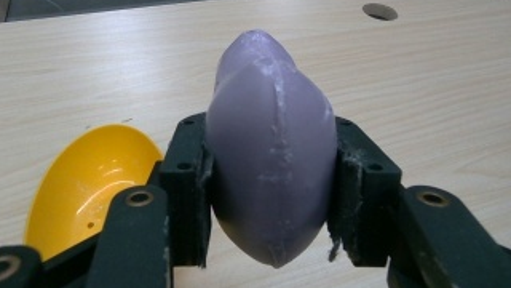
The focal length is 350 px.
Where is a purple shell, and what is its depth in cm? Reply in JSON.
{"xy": [270, 119], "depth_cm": 7.4}
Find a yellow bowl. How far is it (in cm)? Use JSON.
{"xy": [106, 160], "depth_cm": 23.3}
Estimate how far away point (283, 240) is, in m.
0.08
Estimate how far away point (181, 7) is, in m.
0.48
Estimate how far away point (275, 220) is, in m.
0.08
